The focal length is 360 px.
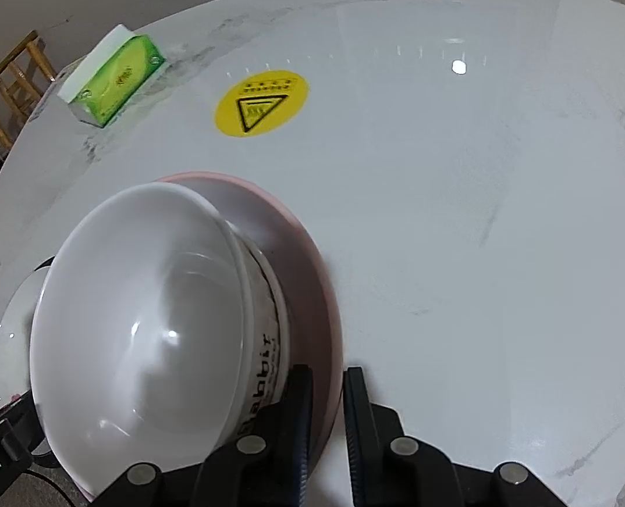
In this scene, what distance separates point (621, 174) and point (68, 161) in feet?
2.056

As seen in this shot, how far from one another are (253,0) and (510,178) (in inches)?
18.70

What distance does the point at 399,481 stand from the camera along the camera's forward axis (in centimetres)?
6.4

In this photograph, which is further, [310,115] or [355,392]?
[310,115]

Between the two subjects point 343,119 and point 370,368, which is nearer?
point 370,368

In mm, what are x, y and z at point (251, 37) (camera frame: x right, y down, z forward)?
(-80, -282, 399)

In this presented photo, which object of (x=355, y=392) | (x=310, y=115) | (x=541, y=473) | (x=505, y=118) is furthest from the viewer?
(x=310, y=115)

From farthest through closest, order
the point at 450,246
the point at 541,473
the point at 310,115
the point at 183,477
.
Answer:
the point at 310,115, the point at 450,246, the point at 541,473, the point at 183,477

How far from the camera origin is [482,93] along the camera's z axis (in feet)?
0.904

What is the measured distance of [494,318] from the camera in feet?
0.658

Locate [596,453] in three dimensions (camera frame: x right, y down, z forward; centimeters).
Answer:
(18.0, 12.3, 14.5)

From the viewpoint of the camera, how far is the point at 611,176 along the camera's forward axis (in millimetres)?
215

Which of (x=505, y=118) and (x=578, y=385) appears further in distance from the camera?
(x=505, y=118)

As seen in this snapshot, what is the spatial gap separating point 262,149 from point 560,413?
0.304m

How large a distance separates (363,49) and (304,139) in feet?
0.462

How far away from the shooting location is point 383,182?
0.849 ft

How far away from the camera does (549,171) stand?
231mm

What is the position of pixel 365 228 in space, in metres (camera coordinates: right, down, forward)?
(0.037, -0.018, 0.247)

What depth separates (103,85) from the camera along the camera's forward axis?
0.371 metres

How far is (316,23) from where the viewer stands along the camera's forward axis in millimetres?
379

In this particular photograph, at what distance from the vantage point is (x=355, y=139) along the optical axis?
28.3 cm

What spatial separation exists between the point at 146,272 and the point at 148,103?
343 millimetres

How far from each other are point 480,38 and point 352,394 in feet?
1.288
